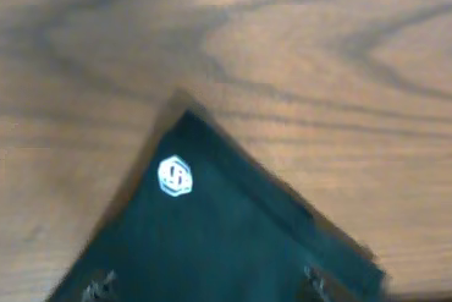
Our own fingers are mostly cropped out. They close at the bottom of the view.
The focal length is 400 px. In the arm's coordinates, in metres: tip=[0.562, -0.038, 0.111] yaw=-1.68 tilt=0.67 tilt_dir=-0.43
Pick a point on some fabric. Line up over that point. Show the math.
Fabric: at (204, 250)
Spot straight below the gripper: (153, 251)
Offset right in the picture ≈ 0.026 m
Offset up in the picture ≈ 0.001 m
Picture right, in the arm's axes = (cos(yaw), sin(yaw)) = (cos(-1.68), sin(-1.68)) = (-0.109, -0.994)
Picture up, in the arm's axes = (-sin(yaw), cos(yaw)) = (0.994, -0.109)
Move = offset right * picture right + offset up * picture up = 0.026 * (-0.109, -0.994) + 0.001 * (0.994, -0.109) = (-0.002, -0.026) m
New position = tip + move = (0.562, -0.038) + (-0.002, -0.026) = (0.560, -0.064) m
Distance to move = sqrt((-0.002)^2 + (-0.026)^2) = 0.026 m
Lined up before moving (within 0.02 m)? 0.026 >= 0.02, so no
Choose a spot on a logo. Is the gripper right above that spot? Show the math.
Logo: at (175, 177)
Spot straight below the gripper: (153, 251)
Offset right in the picture ≈ 0.010 m
Offset up in the picture ≈ 0.036 m
Picture right, in the arm's axes = (cos(yaw), sin(yaw)) = (cos(-1.68), sin(-1.68)) = (-0.109, -0.994)
Picture up, in the arm's axes = (-sin(yaw), cos(yaw)) = (0.994, -0.109)
Move = offset right * picture right + offset up * picture up = 0.010 * (-0.109, -0.994) + 0.036 * (0.994, -0.109) = (0.035, -0.014) m
New position = tip + move = (0.562, -0.038) + (0.035, -0.014) = (0.597, -0.052) m
Distance to move = sqrt(0.035^2 + (-0.014)^2) = 0.038 m
Lined up (within 0.02 m)? 0.038 >= 0.02, so no
